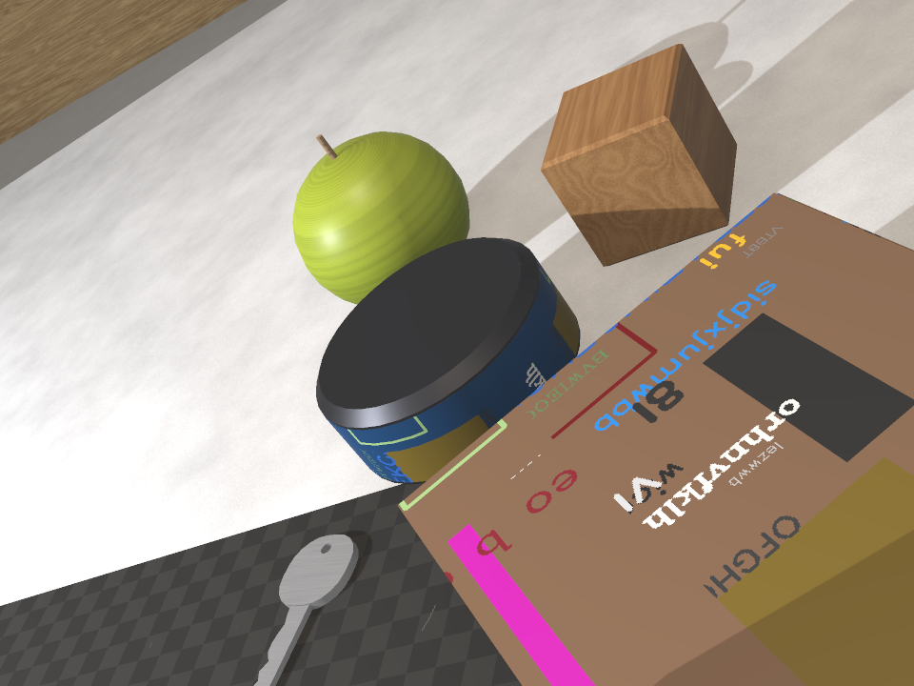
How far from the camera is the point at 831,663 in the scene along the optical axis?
235mm

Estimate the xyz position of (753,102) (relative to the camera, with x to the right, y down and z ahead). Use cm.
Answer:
(10.8, -8.8, 46.3)

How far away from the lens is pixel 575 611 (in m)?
0.281

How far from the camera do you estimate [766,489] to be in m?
0.276

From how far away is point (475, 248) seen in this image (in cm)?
41.9

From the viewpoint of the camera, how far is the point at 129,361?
2.009 ft

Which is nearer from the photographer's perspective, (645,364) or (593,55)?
(645,364)

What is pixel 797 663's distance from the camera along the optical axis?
0.784 feet

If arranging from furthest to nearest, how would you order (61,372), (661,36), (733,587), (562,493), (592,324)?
(61,372)
(661,36)
(592,324)
(562,493)
(733,587)

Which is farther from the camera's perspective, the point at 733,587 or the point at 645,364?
the point at 645,364

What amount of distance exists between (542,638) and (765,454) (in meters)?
0.065

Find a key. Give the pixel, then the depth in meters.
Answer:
[307,594], 0.388 meters

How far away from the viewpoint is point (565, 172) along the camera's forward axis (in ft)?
1.354

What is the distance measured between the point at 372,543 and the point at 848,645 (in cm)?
18.7

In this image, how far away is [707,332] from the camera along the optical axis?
0.327 metres

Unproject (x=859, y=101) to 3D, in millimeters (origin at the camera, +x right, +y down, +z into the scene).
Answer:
(135, -81, 425)

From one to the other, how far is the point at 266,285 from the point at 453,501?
277 mm

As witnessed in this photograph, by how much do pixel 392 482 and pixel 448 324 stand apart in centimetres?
5.9
